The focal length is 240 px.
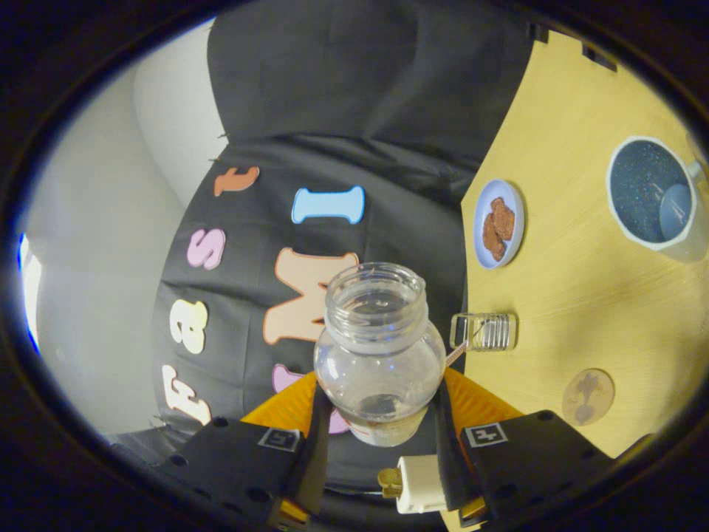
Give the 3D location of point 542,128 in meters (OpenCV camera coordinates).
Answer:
(0.296, -0.270, 0.242)

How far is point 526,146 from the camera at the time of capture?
30.8 centimetres

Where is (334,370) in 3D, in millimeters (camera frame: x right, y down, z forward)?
(-10, 51, 95)

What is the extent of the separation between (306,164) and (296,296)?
2.384ft

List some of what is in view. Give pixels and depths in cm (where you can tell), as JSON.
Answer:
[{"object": "blue plate", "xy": [497, 224], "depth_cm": 42.7}, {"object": "round brown coaster", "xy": [588, 397]}, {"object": "wooden table", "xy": [571, 295], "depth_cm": 20.6}, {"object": "cup", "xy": [651, 193]}, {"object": "small ribbed glass", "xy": [484, 331]}, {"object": "clear bottle", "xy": [379, 347]}]

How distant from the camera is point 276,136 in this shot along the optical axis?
111.0 centimetres

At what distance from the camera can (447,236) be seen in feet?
2.627

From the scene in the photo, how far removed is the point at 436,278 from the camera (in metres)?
0.753

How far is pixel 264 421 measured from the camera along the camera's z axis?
7.7cm

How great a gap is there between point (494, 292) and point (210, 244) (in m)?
1.106

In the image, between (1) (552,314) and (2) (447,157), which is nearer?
(1) (552,314)

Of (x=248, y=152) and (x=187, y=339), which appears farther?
(x=248, y=152)

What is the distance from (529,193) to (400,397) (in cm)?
41.6

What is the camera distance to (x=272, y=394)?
66.5 cm

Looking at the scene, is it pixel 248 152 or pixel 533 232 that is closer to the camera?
pixel 533 232

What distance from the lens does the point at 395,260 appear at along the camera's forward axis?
2.627 feet

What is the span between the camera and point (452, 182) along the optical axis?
93.9 centimetres

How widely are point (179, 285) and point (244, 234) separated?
43.8 centimetres
